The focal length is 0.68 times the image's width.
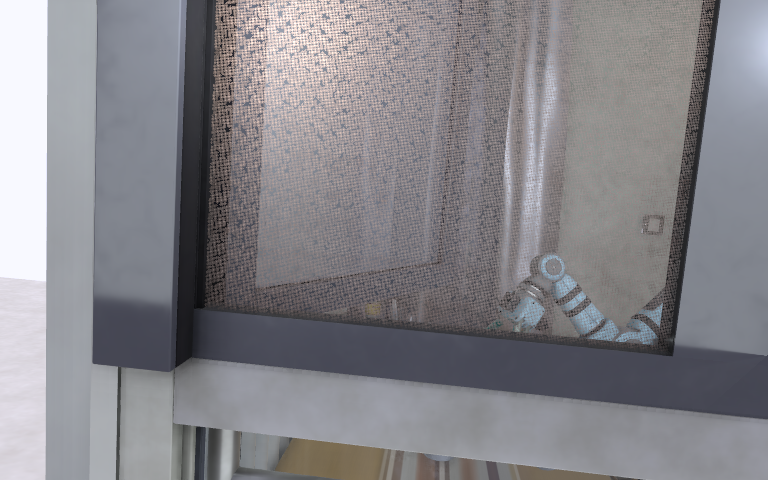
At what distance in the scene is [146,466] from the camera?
0.570 m

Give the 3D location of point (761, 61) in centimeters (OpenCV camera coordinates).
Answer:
(33.2, -15.7, 46.8)

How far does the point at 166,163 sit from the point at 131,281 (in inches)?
4.57

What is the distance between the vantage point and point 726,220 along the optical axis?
19.04 inches

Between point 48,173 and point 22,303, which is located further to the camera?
point 22,303

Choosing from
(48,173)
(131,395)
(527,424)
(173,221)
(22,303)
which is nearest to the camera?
(173,221)

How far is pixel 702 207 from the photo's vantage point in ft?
1.590

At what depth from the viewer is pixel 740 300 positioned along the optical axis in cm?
48.9

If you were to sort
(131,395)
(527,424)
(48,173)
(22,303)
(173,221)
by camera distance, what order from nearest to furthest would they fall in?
1. (173,221)
2. (527,424)
3. (131,395)
4. (48,173)
5. (22,303)

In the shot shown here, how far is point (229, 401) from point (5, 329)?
38.851m

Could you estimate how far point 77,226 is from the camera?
0.614 meters

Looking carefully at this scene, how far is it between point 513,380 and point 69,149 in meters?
0.548

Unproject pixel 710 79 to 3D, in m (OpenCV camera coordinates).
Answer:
(0.290, -0.143, 0.473)

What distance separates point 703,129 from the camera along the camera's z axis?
47.8 centimetres

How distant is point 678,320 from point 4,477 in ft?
72.960

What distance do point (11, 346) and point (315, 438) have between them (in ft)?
116.241

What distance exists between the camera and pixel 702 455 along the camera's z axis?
20.03 inches

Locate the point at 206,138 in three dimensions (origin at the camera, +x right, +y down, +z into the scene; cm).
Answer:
(-17.7, -10.1, 53.0)

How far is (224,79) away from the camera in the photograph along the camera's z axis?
601mm

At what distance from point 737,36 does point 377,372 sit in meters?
0.449

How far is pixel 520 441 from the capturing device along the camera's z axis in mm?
525

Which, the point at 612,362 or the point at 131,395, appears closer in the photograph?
the point at 612,362

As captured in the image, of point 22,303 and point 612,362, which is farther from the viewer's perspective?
point 22,303
